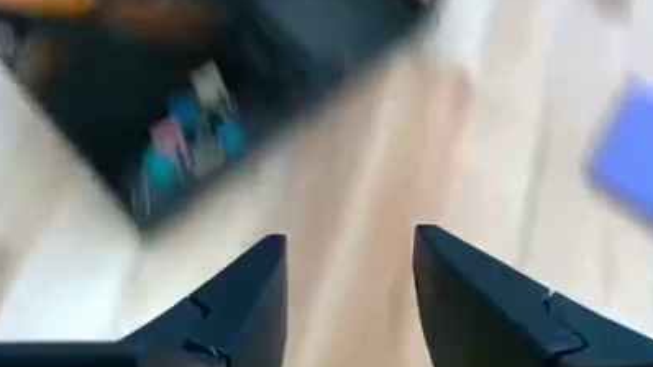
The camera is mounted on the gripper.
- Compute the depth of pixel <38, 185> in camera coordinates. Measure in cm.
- 24.6 centimetres.
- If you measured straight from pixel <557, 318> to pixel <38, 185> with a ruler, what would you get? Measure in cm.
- 24.3 centimetres.
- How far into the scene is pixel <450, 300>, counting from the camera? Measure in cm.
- 8.8 centimetres.
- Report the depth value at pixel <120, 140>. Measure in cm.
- 25.1 centimetres.
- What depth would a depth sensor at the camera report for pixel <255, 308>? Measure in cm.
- 6.9 centimetres.
